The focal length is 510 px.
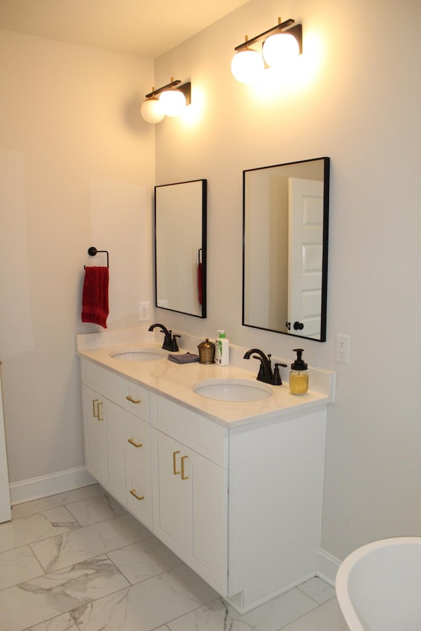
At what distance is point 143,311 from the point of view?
3326 millimetres

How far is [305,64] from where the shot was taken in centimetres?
214

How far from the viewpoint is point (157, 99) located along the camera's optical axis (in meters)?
2.96

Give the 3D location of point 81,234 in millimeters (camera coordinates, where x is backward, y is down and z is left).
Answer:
(-3016, -481, 765)

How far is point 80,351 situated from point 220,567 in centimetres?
156

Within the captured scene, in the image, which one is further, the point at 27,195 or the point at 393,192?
the point at 27,195

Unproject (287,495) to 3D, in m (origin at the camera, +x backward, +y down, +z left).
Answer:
(-2.10, 0.74, -0.32)

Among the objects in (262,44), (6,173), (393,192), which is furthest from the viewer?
(6,173)

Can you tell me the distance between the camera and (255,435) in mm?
1946

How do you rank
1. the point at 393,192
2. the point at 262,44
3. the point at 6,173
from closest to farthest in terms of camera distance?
the point at 393,192
the point at 262,44
the point at 6,173

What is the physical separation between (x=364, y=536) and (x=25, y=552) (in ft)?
5.25

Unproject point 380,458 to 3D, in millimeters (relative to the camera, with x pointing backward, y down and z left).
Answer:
(-1971, 553, -657)

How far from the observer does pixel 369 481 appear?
2.03m

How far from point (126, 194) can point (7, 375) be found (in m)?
1.29

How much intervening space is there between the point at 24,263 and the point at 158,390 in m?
1.18

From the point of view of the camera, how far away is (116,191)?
3117mm

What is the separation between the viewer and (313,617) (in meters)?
2.03

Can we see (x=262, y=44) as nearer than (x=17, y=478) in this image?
Yes

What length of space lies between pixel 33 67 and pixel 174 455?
7.17ft

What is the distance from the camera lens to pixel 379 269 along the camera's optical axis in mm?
1907

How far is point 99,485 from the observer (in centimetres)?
319

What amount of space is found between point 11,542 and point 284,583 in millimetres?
1377
